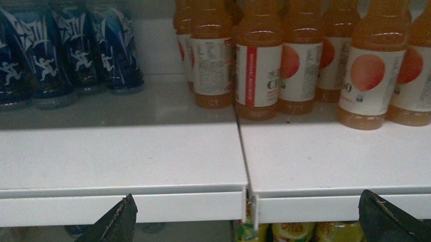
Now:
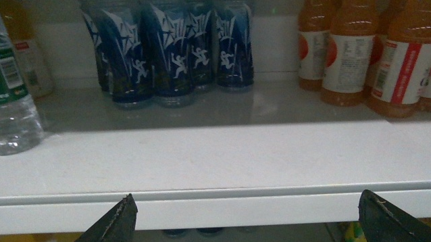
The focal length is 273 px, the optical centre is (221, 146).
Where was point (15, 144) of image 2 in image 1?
out of view
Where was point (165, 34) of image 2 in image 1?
[21, 36]
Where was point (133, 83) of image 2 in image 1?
[2, 85]
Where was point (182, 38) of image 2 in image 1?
[45, 41]
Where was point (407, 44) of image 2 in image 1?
[246, 48]
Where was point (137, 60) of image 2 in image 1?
[4, 62]
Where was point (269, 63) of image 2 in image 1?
[164, 65]
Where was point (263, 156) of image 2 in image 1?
[83, 157]
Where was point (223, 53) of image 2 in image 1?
[103, 55]
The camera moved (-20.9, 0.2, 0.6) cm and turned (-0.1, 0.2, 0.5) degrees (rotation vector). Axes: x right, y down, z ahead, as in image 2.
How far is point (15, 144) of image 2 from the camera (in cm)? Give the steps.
In image 1: out of view, so can't triangulate
Depth by eye ≈ 31.6 cm
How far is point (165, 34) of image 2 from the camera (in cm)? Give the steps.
In image 1: (21, 36)
Lens distortion: small
With the camera's turn undone = (21, 36) rotated by (0.1, -0.2, -0.5) degrees = (18, 37)
Disparity in x = 18 - 165 = -147 px
Pixels from centre = 18 - 221 = -203 px
Depth = (focal length × move right - pixels from centre × move ahead) / disparity = (273 × (-20.9) - (-203) × 0.6) / (-147) = (-5705.7 - (-121.8)) / (-147) = -5583.9 / (-147) = 38.0 cm
